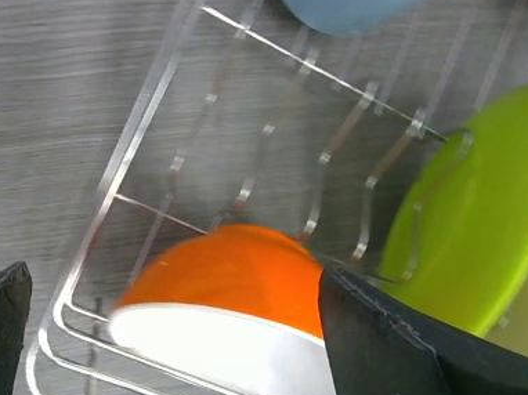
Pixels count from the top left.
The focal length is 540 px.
- sideways move needed to align with the lime green plate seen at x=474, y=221?
- right by 117 mm
- my fingertips and the small bowl seen at x=223, y=308: how far apart?
- 50 mm
- Along the gripper's pointing direction, would the lime green plate lie beyond a 30 mm advance?
- yes
